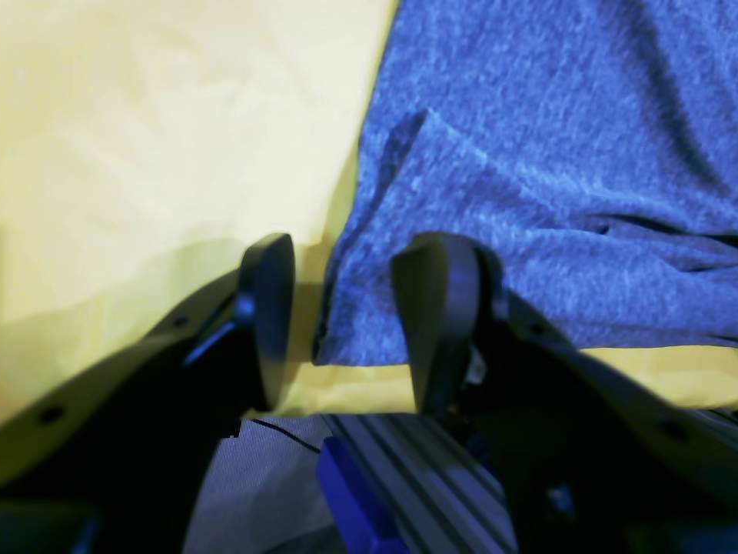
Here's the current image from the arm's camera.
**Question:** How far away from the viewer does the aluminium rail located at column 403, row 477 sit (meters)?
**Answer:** 0.384 m

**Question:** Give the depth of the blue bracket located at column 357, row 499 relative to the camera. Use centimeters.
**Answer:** 40.1 cm

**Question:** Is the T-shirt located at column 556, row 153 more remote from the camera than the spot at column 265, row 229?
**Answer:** yes

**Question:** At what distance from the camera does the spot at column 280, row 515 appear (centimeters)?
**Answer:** 89.1 cm

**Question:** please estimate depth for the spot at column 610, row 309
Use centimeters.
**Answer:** 19.2 cm

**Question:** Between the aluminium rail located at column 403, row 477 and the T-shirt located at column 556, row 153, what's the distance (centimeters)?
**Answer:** 31.4 cm

